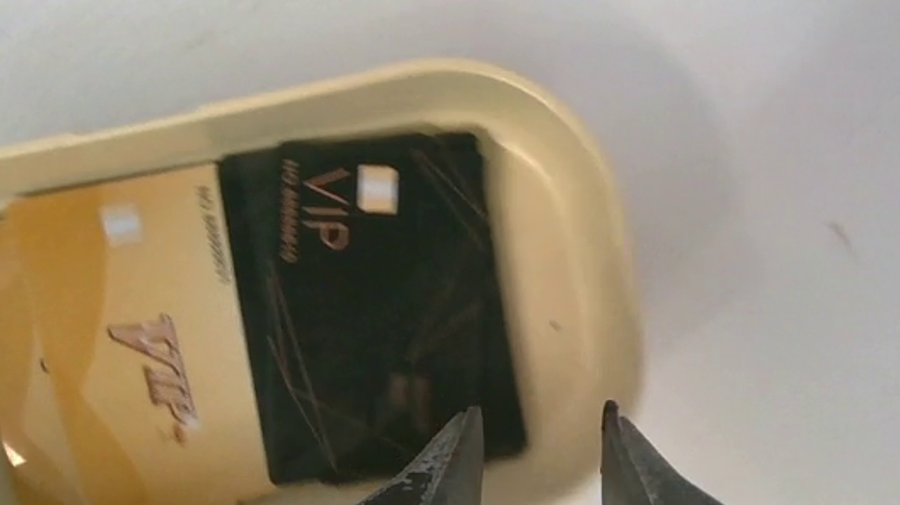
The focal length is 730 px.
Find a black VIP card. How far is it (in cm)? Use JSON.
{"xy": [375, 300], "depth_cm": 18.8}
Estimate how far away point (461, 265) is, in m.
0.189
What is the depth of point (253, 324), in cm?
18.6
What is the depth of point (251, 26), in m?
0.190
